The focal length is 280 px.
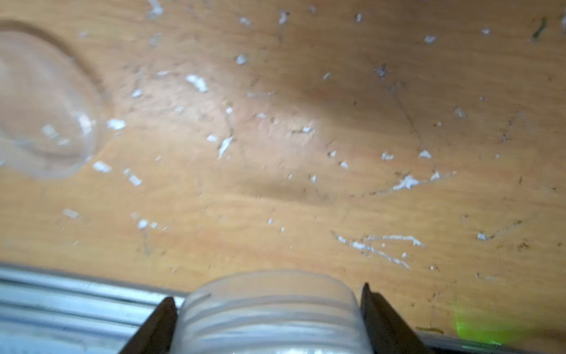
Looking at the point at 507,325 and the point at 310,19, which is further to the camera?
the point at 507,325

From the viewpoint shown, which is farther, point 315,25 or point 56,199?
point 56,199

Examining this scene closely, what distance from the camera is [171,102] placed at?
0.127 meters

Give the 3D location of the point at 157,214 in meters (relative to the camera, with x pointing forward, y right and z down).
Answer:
(0.166, -0.078, 0.021)

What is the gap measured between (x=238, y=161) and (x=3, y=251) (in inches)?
7.42

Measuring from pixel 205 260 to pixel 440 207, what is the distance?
14.9cm

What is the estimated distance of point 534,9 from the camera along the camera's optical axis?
4.23 inches

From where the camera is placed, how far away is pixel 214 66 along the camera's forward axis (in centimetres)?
11.8

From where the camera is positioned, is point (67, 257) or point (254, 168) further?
point (67, 257)

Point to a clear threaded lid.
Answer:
(269, 339)

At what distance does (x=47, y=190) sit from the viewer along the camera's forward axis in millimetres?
157

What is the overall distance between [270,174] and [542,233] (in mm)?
162

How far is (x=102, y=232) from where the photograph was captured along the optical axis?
0.575 ft

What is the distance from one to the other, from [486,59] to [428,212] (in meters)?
0.079

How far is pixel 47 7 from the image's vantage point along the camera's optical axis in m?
0.104

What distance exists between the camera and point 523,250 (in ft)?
0.590

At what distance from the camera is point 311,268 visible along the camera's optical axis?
0.191 m

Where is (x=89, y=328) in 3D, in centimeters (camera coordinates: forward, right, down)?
(22.9, -16.2, 11.6)
